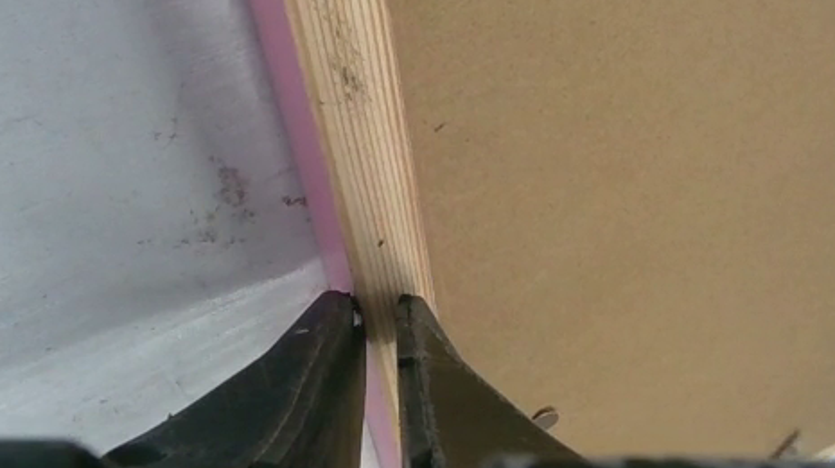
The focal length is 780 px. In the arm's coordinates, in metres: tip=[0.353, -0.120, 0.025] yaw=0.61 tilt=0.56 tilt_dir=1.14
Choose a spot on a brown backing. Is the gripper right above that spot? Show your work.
Brown backing: pixel (778, 0)
Spot straight below the gripper: (341, 264)
Error right in the picture ≈ 0.109 m
Error up in the picture ≈ 0.039 m
Picture right, in the arm's axes = (cos(yaw), sin(yaw)) = (cos(0.61), sin(0.61)) = (0.820, 0.573)
Picture up, in the arm's axes = (-sin(yaw), cos(yaw)) = (-0.573, 0.820)
Move = error right * picture right + error up * picture up = 0.109 * (0.820, 0.573) + 0.039 * (-0.573, 0.820) = (0.067, 0.094) m
Target = tip + move = (0.353, -0.120) + (0.067, 0.094) = (0.420, -0.026) m
Distance to move = sqrt(0.067^2 + 0.094^2) = 0.115 m
Lined up (within 0.02 m)? 0.115 >= 0.02, so no
